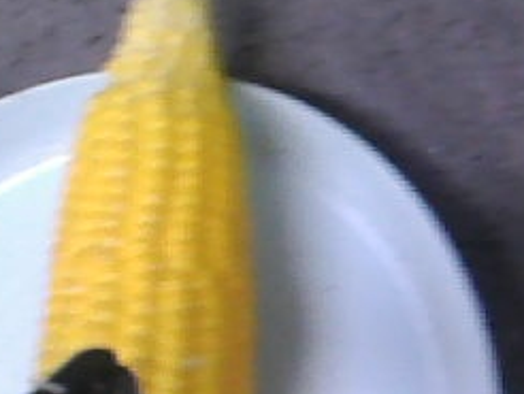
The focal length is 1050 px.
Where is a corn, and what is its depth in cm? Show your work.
Position in the image: (152, 284)
Edge pixels: (47, 315), (254, 315)
Size in the image = 254 - 47 = 207 px
Actual size ≈ 4.3 cm
Distance = focal length * actual size / size in the image = 1050 * 4.3 / 207 = 21.8 cm
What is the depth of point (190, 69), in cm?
23.2
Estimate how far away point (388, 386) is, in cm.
25.2
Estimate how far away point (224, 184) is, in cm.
22.8
